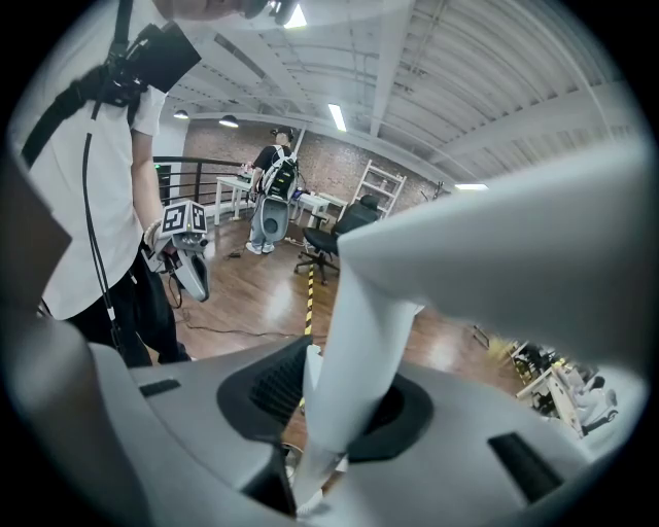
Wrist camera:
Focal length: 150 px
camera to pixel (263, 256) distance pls Approximately 2.00 m.
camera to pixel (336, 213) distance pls Approximately 4.21 m.
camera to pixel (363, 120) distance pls Approximately 2.94 m.
